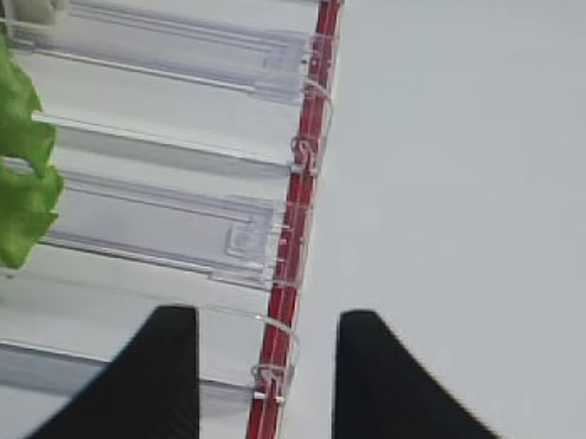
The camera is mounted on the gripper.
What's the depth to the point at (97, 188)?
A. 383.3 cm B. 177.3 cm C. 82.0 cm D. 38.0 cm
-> D.
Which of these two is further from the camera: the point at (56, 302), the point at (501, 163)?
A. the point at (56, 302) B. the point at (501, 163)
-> B.
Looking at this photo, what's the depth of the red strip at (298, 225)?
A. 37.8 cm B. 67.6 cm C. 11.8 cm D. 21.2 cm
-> A.
